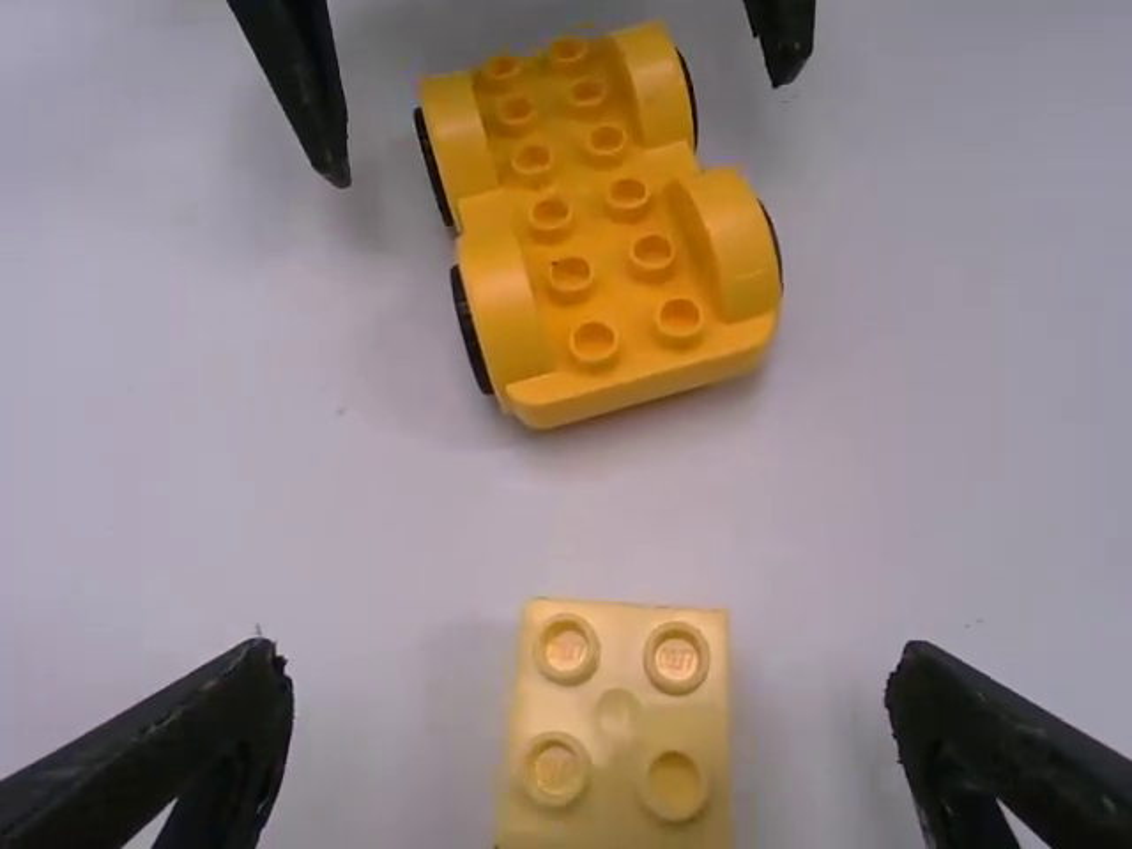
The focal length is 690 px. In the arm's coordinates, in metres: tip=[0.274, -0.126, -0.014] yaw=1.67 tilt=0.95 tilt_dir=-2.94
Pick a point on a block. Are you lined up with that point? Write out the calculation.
Block: at (618, 726)
Going straight down, the gripper lands at: (588, 685)
Offset right in the image: about 0.003 m
Offset up in the image: about -0.005 m
Image right, in the arm's axes = (cos(yaw), sin(yaw)) = (cos(1.67), sin(1.67)) = (-0.099, 0.995)
Image up, in the arm's axes = (-sin(yaw), cos(yaw)) = (-0.995, -0.099)
Move = offset right * image right + offset up * image up = 0.003 * (-0.099, 0.995) + (-0.005) * (-0.995, -0.099) = (0.005, 0.003) m
Target = tip + move = (0.274, -0.126) + (0.005, 0.003) = (0.279, -0.123) m
Length of the move = sqrt(0.005^2 + 0.003^2) = 0.006 m
Lined up (within 0.02 m)? 0.006 < 0.02, so yes
